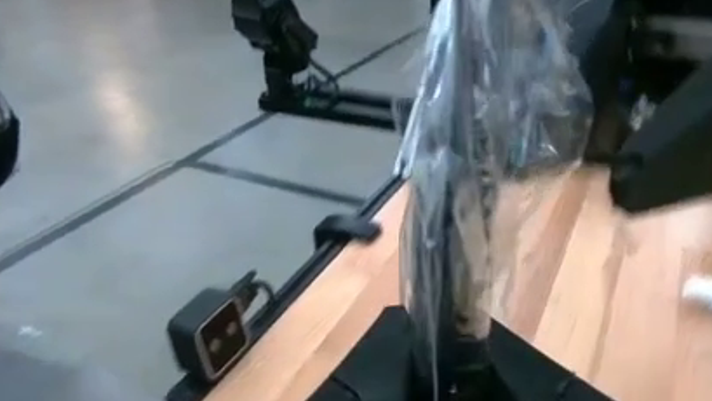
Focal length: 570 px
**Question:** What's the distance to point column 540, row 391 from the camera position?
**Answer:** Looks like 68 mm.

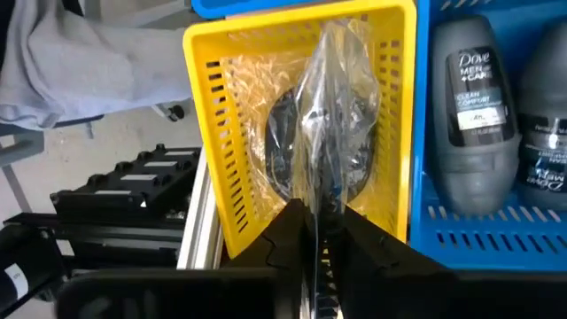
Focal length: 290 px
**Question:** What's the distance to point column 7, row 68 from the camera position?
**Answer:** Looks like 466 mm.

